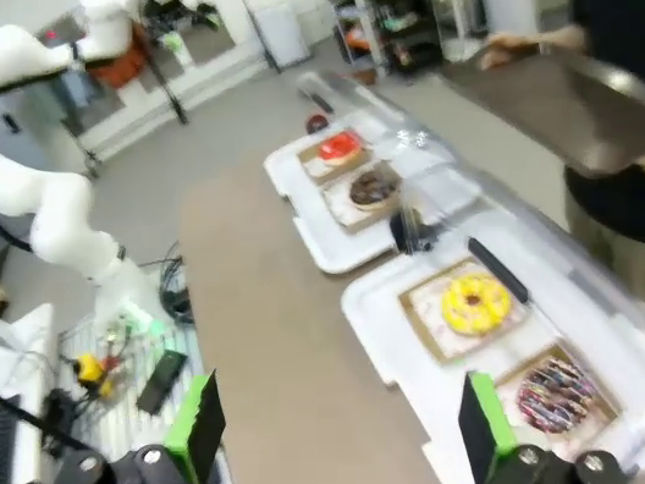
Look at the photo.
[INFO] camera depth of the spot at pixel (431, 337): 0.57 metres
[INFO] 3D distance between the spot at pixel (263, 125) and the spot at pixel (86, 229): 2.53 metres
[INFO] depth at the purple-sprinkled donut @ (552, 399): 0.42 metres
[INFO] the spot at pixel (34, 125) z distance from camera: 3.35 metres
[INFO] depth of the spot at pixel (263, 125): 3.22 metres
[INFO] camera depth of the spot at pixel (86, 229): 0.84 metres
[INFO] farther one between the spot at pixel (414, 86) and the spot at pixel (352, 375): the spot at pixel (414, 86)
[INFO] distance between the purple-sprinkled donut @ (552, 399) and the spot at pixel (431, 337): 0.19 metres
